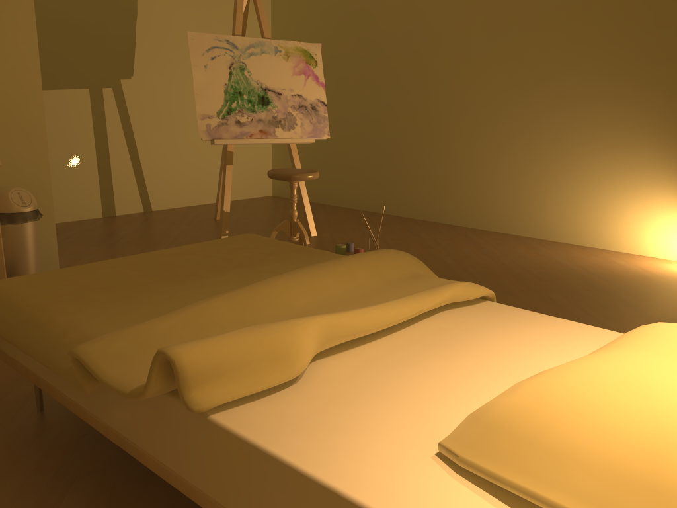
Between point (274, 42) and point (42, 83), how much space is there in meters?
1.86

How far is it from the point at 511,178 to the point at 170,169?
309 cm

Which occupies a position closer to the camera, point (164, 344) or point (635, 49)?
point (164, 344)

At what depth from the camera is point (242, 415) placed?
112 cm

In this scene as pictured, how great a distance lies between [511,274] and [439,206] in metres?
1.67

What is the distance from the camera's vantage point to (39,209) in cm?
333

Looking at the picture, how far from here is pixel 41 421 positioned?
5.96ft

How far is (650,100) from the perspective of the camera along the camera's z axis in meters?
3.95

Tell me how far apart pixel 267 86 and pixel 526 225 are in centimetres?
228

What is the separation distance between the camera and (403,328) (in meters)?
1.59

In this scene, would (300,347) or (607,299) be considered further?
(607,299)

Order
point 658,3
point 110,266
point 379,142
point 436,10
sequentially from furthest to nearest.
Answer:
point 379,142, point 436,10, point 658,3, point 110,266

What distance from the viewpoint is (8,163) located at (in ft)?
10.4

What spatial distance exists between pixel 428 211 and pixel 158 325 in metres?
4.14

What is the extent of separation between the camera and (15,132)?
125 inches

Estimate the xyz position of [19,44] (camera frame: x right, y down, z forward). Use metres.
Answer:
(-1.69, -1.11, 3.10)

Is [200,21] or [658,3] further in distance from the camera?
[200,21]

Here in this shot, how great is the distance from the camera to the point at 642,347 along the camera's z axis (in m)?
1.09

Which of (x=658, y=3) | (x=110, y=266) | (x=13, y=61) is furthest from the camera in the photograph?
(x=658, y=3)

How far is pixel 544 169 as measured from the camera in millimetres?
4502

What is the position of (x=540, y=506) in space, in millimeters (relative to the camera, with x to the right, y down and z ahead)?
(290, 362, 841)

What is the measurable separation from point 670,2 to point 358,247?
2.56m

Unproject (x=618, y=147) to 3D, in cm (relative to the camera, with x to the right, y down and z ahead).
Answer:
(197, -75, 413)
